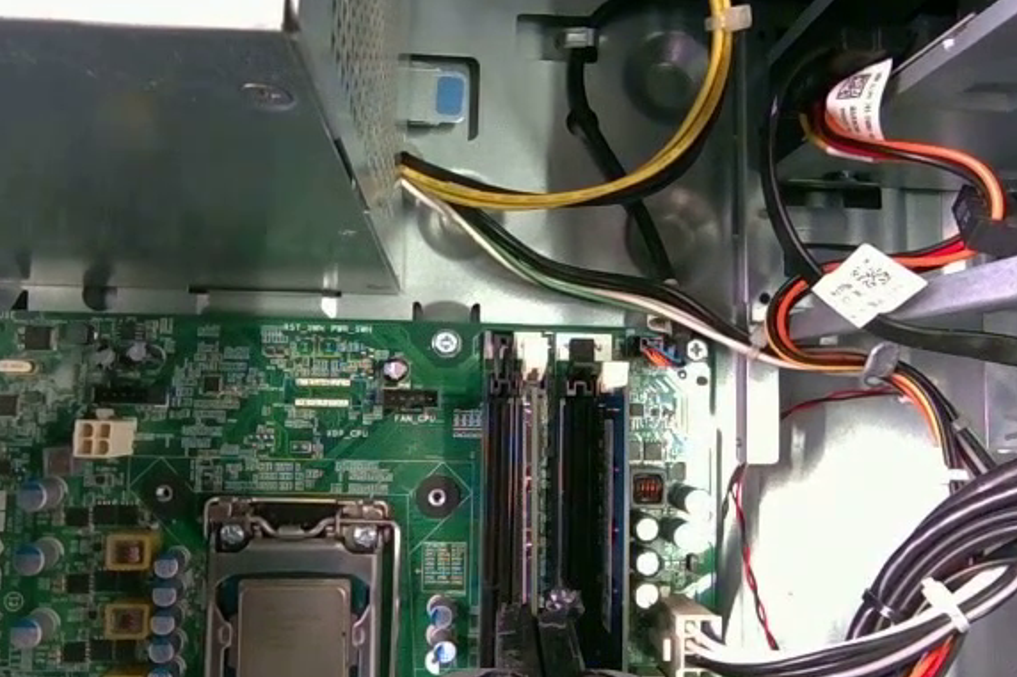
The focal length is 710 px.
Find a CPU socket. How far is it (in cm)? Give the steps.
Position in the image: (303, 628)
Edge pixels: (207, 619), (398, 621)
Apparent size = √((398 - 207)² + (621 - 619)²) = 191 px
Physical size ≈ 5.1 cm
Distance from the camera = focal length · physical size / apparent size = 710 · 5.1 / 191 = 19.0 cm
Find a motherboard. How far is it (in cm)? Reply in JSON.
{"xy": [207, 525], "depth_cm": 19.2}
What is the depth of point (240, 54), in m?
0.065
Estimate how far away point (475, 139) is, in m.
0.218
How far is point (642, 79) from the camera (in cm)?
22.2
